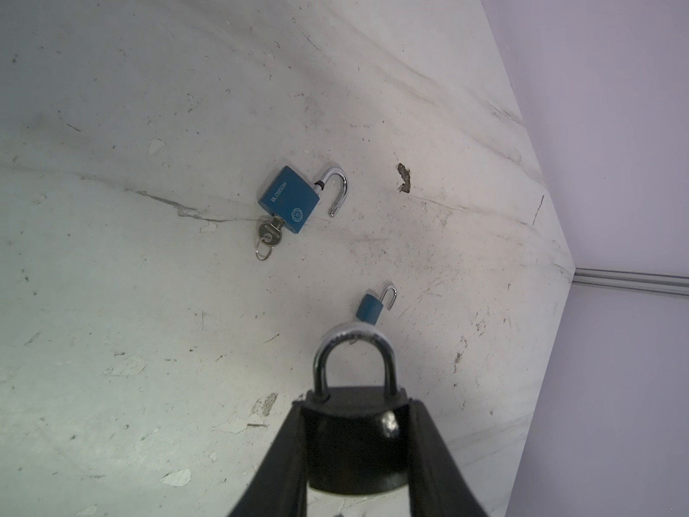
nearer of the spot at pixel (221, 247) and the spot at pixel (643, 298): spot at pixel (221, 247)
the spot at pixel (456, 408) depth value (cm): 41.5
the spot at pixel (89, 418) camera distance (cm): 18.0
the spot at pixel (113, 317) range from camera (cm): 18.3
